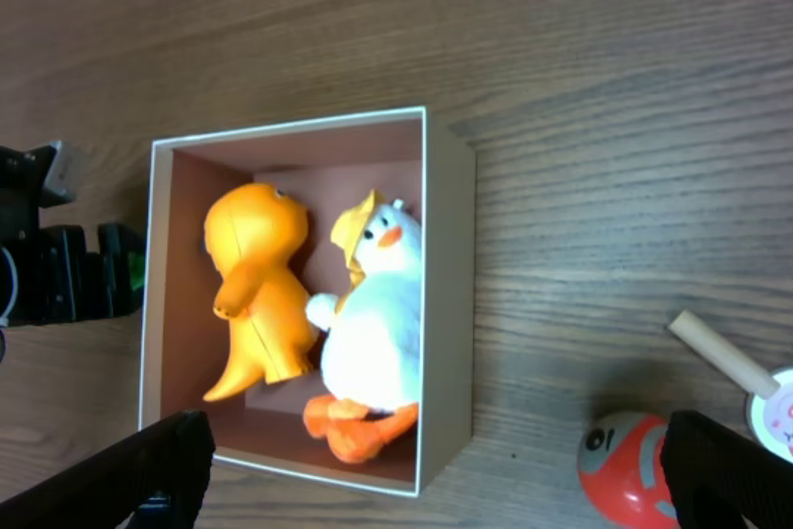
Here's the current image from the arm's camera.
1. Does the hand's line of travel pass the box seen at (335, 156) at a distance of 30 mm or less?
no
2. Please state the horizontal and vertical adjustment that aligns the gripper's axis with the red toy. Answer in millimeters.
93 mm to the right, 106 mm down
3. Looking down the gripper's axis, how far ahead of the tips is the box in millimeters?
256 mm
4. find the forward offset of the red toy from the fingertips along the tool axis
Answer in millimeters.
102 mm
